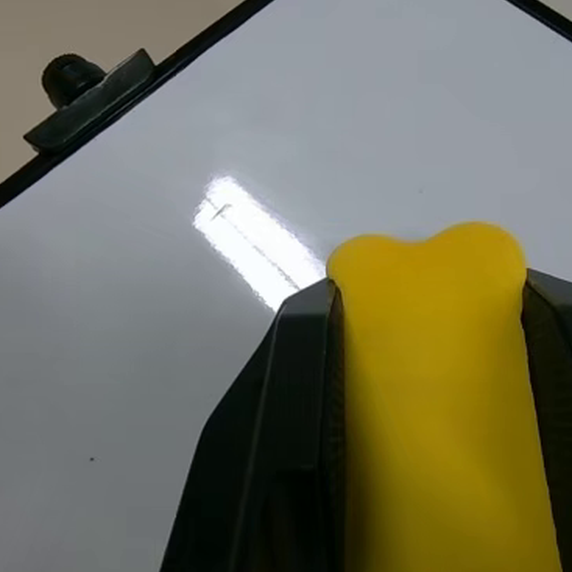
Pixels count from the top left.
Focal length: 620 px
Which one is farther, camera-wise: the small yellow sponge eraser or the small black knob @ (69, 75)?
small black knob
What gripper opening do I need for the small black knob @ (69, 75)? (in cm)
1.1
